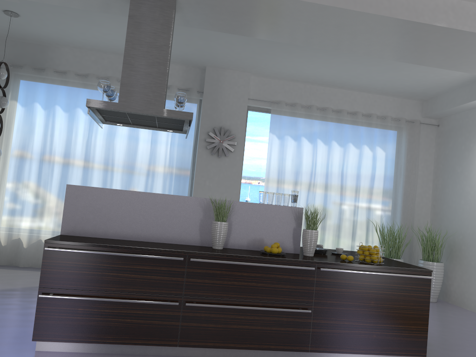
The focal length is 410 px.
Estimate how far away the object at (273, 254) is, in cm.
372.0
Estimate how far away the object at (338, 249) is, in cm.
430.5
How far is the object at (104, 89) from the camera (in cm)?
396.6
